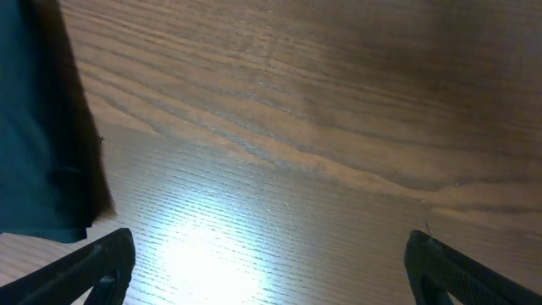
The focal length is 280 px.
Operator: Euclidean distance, fingertips → the black fabric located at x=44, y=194? Use a full sentence.
Robot: From the fingertips, the distance to the black fabric comes to 252 millimeters.
